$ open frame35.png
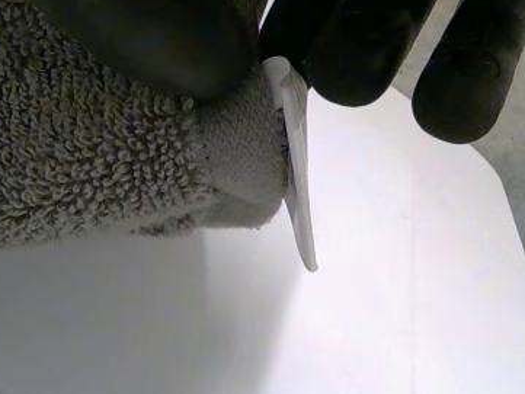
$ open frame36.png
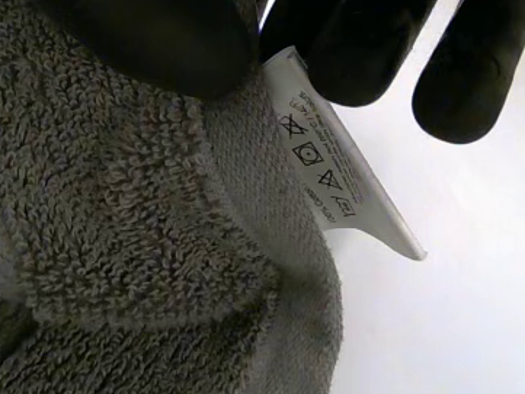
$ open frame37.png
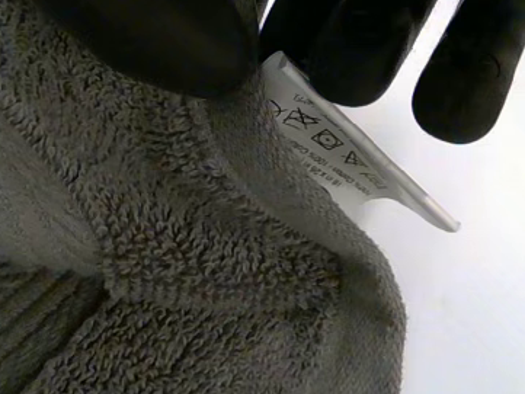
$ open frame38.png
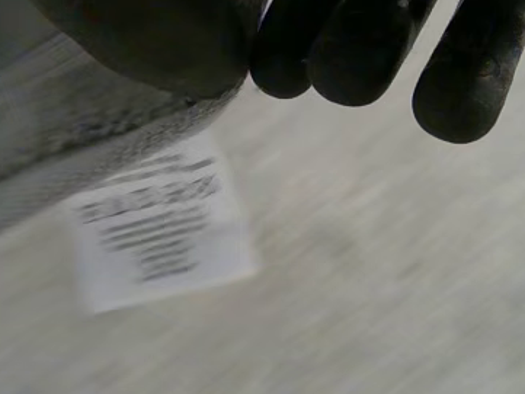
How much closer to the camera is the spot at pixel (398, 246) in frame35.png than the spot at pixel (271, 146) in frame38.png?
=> 19.8cm
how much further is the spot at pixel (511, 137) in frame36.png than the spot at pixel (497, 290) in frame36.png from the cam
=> 9.6cm
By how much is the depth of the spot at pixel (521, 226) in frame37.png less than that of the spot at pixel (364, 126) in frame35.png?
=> 23.0cm
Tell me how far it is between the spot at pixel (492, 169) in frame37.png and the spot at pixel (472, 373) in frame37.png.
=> 10.3cm
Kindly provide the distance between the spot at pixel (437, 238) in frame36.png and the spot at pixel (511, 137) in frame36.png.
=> 13.5cm
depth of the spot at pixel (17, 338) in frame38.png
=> 49.3cm
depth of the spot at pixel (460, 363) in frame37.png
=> 18.6cm
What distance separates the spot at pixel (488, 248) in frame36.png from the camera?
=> 26.8cm
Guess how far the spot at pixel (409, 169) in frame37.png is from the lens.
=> 22.5cm
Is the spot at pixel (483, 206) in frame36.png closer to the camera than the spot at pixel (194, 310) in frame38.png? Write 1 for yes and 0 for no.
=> 1
